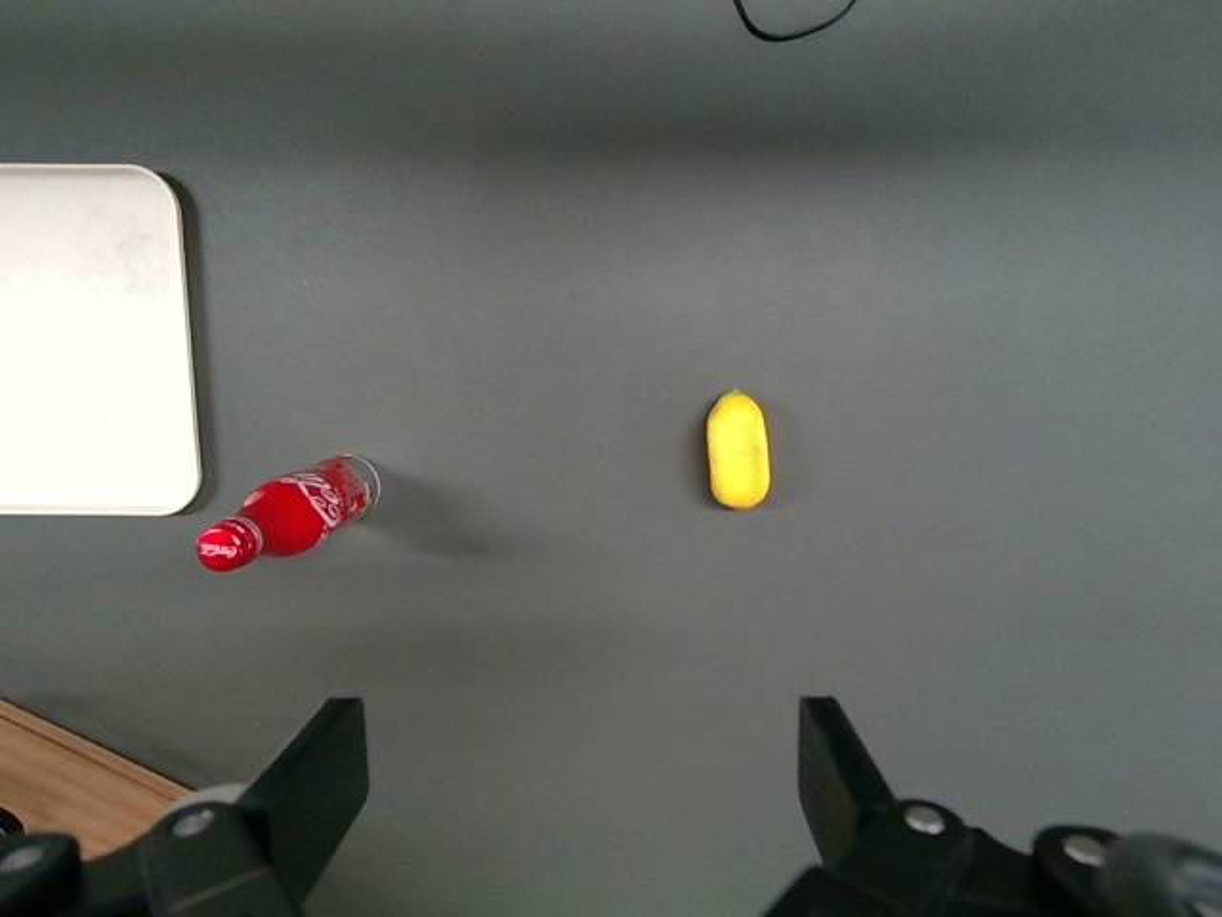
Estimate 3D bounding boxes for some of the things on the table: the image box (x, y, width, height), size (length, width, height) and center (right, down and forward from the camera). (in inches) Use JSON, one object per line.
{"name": "red coca-cola bottle", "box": [197, 455, 181, 116], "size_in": [1.9, 1.7, 7.2], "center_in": [-8.0, 1.2, 19.6]}

